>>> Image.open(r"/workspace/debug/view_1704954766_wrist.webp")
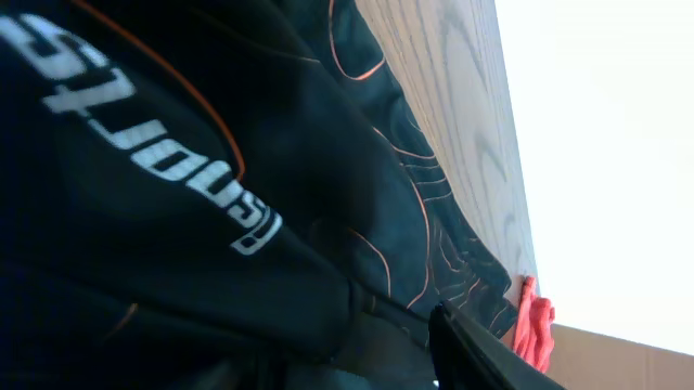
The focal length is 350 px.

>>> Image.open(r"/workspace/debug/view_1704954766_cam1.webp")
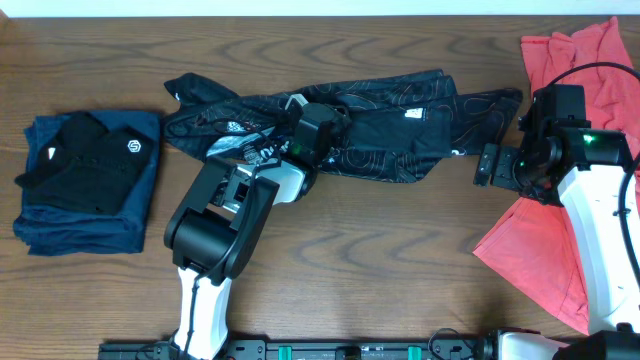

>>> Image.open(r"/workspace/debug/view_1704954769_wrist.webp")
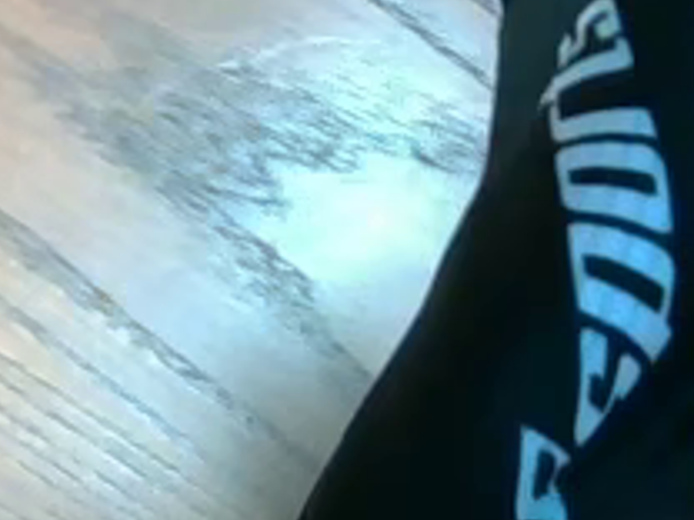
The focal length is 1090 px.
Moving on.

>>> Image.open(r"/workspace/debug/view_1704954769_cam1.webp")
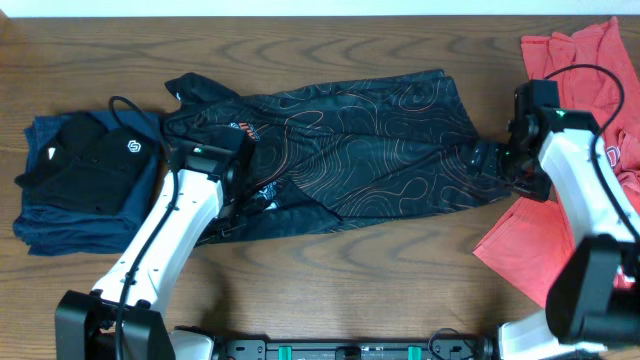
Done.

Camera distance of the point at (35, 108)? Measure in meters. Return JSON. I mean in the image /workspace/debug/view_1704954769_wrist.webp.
{"answer_m": 0.200}
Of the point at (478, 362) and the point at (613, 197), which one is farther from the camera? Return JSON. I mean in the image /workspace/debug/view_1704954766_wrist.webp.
{"answer": "point at (613, 197)"}
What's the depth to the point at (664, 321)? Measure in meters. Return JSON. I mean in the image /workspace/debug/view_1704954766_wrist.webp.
{"answer_m": 0.561}
